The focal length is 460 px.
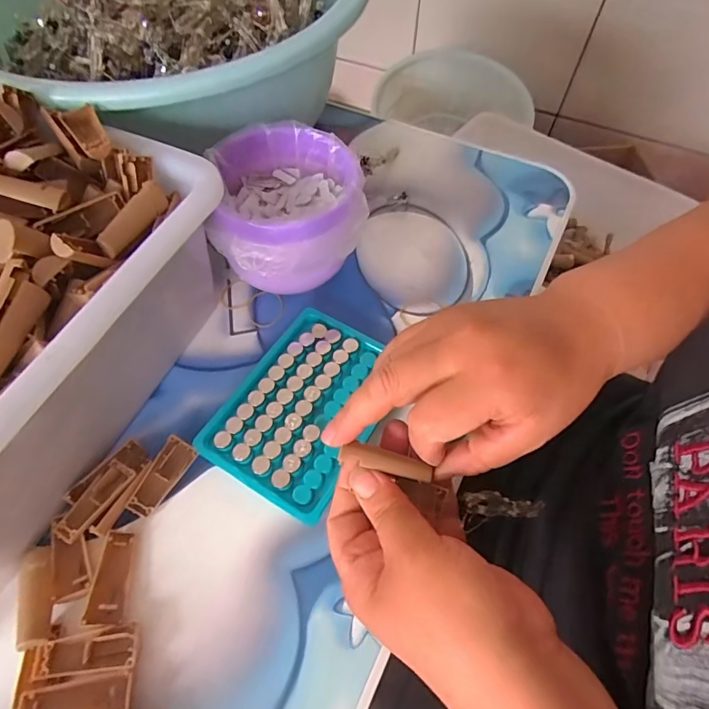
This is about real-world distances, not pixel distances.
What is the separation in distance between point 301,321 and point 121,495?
0.165 meters

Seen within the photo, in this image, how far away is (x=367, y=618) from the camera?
0.205 m

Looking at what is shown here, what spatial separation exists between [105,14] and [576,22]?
3.555 ft

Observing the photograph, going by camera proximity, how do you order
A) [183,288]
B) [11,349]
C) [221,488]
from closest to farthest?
[11,349], [221,488], [183,288]

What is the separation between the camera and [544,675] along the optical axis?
178 millimetres

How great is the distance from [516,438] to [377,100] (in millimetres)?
1092

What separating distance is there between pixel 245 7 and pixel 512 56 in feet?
3.270

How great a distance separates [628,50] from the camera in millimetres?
979

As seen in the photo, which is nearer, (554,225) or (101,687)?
(101,687)

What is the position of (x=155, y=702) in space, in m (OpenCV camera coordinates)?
(-0.102, 0.178, 0.237)

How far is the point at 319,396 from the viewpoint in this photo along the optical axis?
314mm

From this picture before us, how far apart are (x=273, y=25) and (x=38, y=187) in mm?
242

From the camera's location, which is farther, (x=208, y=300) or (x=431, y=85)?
(x=431, y=85)

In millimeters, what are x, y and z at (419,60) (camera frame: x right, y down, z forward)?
(142, -642, 1010)

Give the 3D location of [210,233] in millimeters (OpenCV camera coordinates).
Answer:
(-99, -84, 319)

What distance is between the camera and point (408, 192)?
43.6 cm

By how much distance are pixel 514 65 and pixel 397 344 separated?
1.204 metres

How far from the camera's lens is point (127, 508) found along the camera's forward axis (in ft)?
0.920

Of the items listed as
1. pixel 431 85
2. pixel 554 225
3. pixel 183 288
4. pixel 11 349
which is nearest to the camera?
pixel 11 349

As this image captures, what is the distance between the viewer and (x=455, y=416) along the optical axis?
0.680ft

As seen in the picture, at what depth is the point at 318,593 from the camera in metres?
0.267

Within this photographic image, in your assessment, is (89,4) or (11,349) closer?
(11,349)

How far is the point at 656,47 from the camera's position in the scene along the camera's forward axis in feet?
3.150
